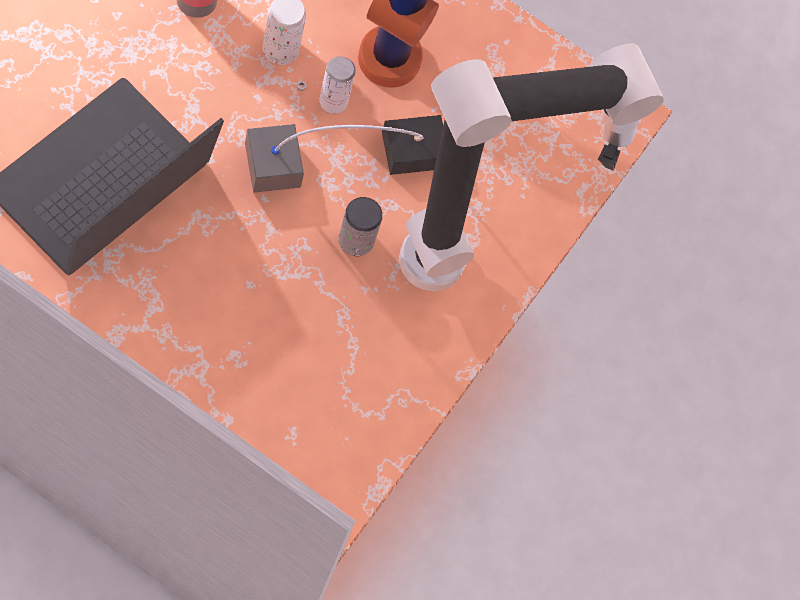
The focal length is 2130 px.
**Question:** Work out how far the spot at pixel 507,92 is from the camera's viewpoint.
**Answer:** 3.22 metres

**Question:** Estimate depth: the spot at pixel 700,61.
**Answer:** 4.85 metres

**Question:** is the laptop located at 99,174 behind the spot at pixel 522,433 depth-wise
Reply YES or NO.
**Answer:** NO

